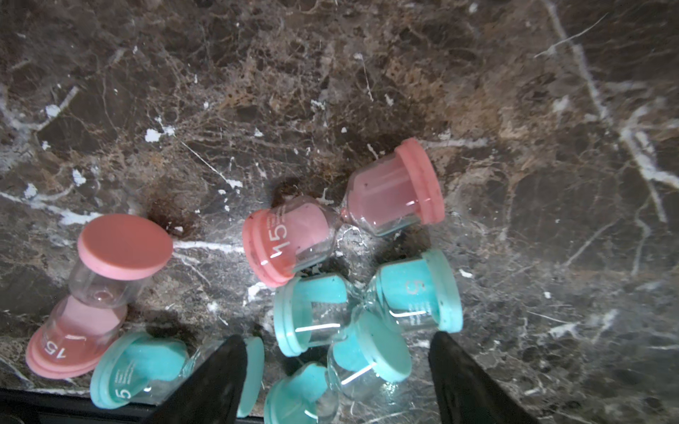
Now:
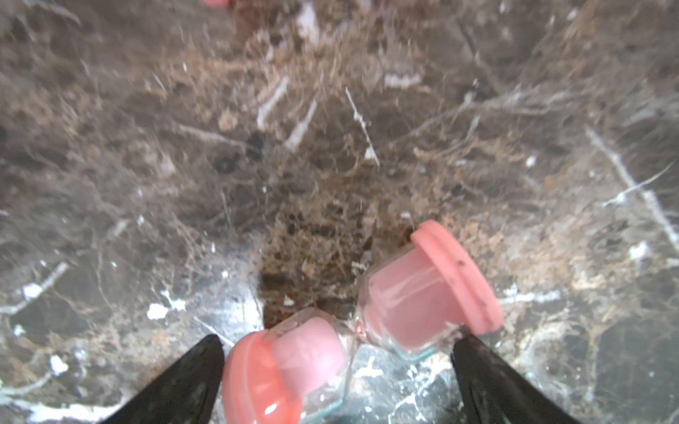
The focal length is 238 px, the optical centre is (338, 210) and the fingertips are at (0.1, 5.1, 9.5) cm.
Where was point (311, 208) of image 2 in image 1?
[277, 45]
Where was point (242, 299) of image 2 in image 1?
[220, 128]
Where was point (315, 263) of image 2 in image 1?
[280, 98]
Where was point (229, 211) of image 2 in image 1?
[208, 44]
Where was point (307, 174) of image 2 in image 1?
[274, 10]
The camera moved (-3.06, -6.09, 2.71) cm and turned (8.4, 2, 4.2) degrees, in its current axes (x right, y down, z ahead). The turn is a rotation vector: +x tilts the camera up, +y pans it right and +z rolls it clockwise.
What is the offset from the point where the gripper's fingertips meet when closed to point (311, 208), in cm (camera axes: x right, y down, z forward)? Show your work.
Same point in image 1: (277, 45)
Lens distortion: small, but non-square pixels can throw off triangulation
Depth ≈ 11.3 cm
Right of the camera = (x - centre x) * depth / focal length = (311 - 338) * 11.3 / 238 = -1.3 cm
Down from the camera = (y - centre y) * depth / focal length = (208 - 210) * 11.3 / 238 = -0.1 cm
Offset = (right, down, depth) - fingertips = (-1.3, -0.1, 11.3) - (0.1, 5.1, 9.5) = (-1.4, -5.2, 1.8) cm
If I closed now, would that point be between the fingertips? no
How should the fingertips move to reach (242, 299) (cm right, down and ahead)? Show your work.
Same point in image 1: (220, 128)
Lens distortion: small, but non-square pixels can throw off triangulation
Depth ≈ 11.9 cm
Right of the camera ≈ -4.8 cm
Down from the camera ≈ 4.1 cm
Offset = (right, down, depth) - fingertips = (-4.8, 4.1, 11.9) - (0.1, 5.1, 9.5) = (-4.9, -1.0, 2.4) cm
If I closed now, would that point be between the fingertips? no
